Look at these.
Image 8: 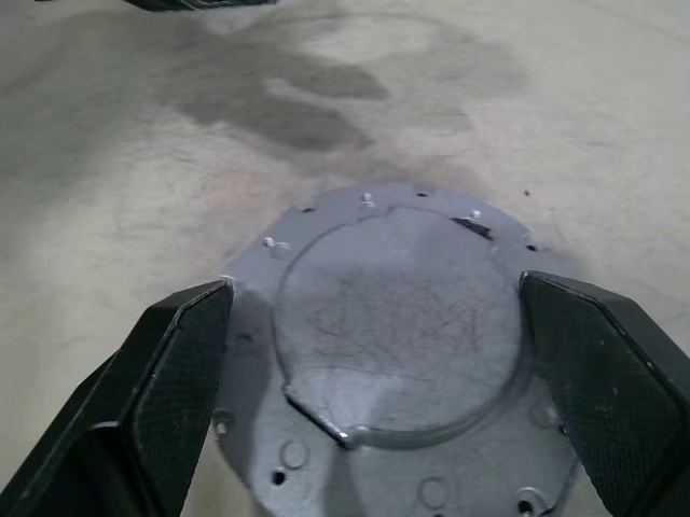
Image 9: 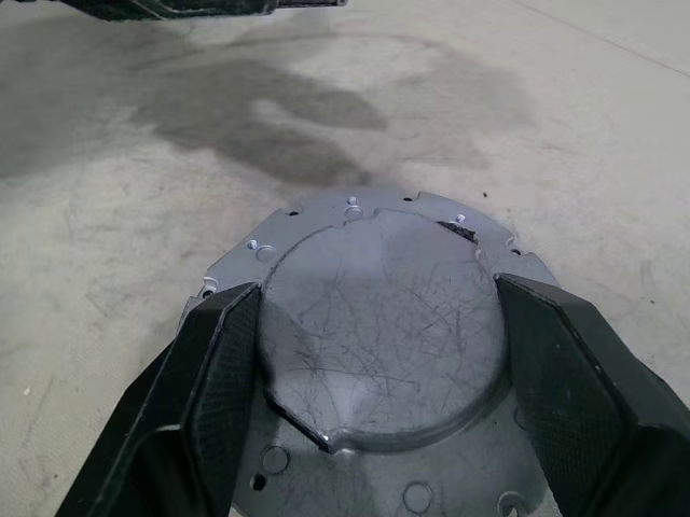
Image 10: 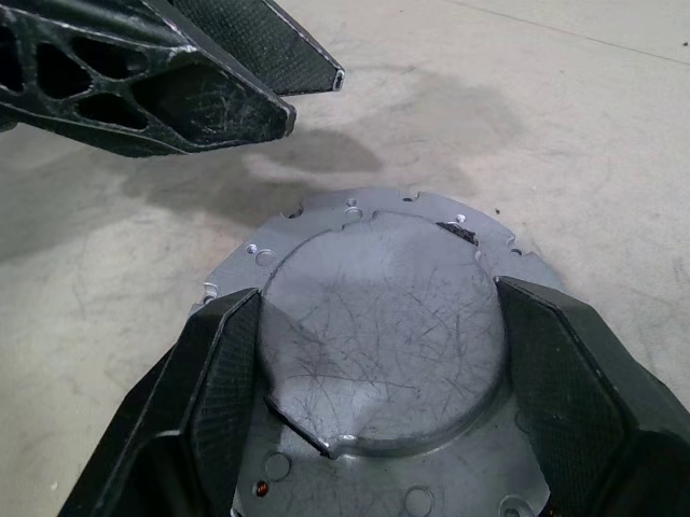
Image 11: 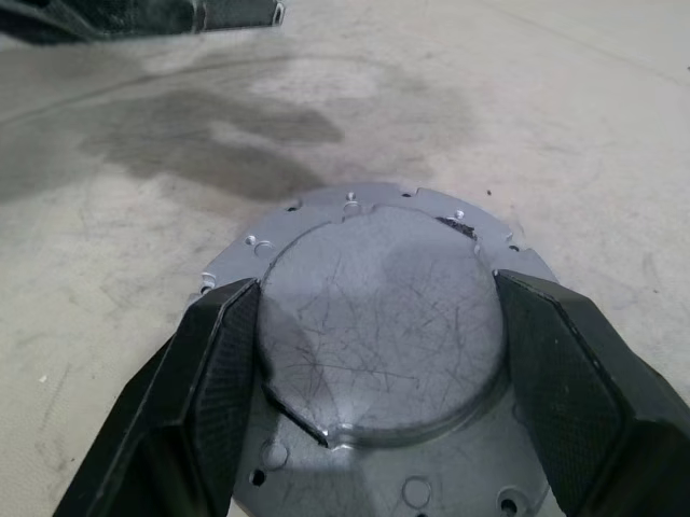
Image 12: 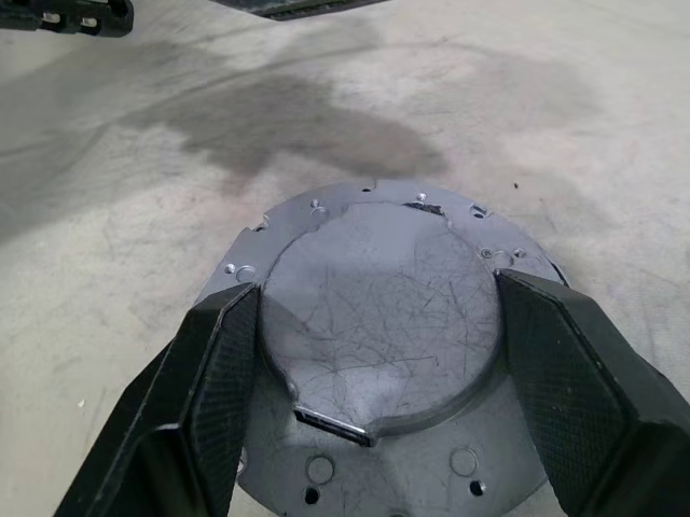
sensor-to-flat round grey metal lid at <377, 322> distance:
9.7 centimetres
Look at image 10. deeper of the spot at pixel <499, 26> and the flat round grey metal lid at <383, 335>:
the spot at pixel <499, 26>
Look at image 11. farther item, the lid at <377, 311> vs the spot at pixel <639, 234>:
the spot at pixel <639, 234>
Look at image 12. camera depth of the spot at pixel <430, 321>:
9.6 centimetres
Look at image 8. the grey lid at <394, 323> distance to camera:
9.6 centimetres
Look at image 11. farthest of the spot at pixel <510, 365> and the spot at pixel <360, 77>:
the spot at pixel <360, 77>
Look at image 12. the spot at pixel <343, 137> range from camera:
22.0 centimetres
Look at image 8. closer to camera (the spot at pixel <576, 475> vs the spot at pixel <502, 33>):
the spot at pixel <576, 475>
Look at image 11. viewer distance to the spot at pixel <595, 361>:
6.3 centimetres
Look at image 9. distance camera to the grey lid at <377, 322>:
9.7 centimetres
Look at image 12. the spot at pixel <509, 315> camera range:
9.6 centimetres
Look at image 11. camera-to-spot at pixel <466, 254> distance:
11.0 centimetres
